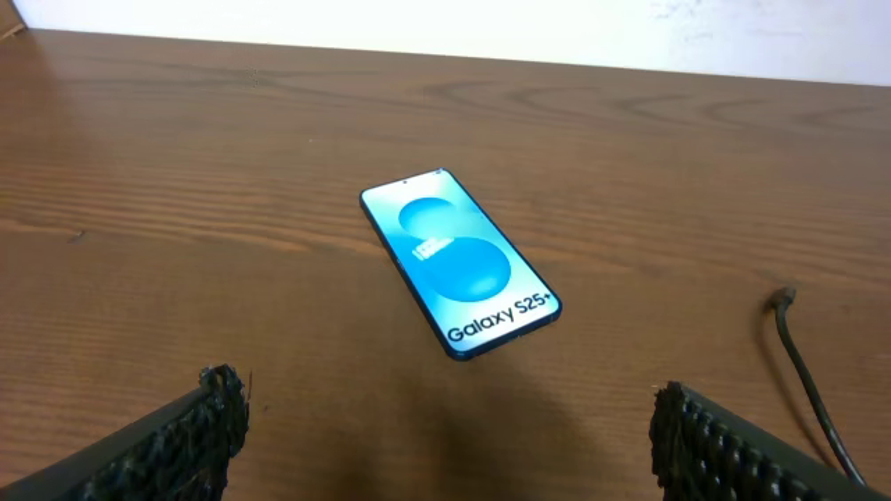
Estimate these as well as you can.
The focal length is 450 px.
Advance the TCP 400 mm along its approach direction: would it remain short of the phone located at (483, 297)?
no
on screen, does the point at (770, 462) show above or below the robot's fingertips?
below
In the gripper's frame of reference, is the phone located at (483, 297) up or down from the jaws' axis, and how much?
down 71 mm
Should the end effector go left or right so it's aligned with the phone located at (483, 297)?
right
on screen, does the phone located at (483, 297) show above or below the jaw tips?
above
